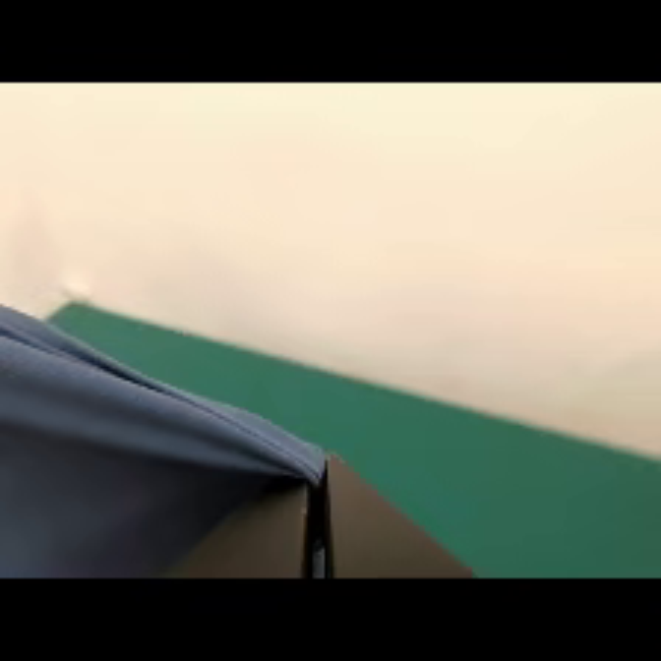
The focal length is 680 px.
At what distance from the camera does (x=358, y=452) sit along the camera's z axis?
2.720 ft

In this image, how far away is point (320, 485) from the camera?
14.4 centimetres

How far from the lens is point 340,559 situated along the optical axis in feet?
0.37

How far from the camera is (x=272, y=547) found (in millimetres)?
113

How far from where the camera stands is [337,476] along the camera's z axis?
0.15 meters
